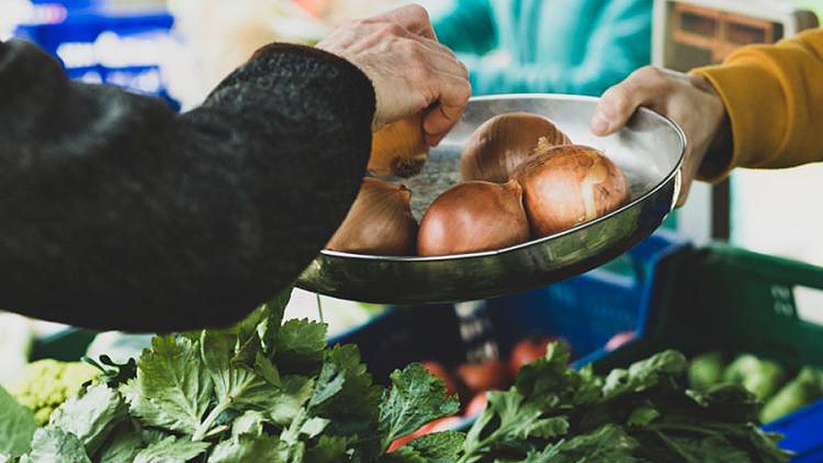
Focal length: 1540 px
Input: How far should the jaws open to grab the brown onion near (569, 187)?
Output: Roughly 0.08m.
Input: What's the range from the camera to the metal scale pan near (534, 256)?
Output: Roughly 1.15m.
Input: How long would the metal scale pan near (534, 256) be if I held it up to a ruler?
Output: Roughly 0.31m.
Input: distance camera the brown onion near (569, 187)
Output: Roughly 1.22m.
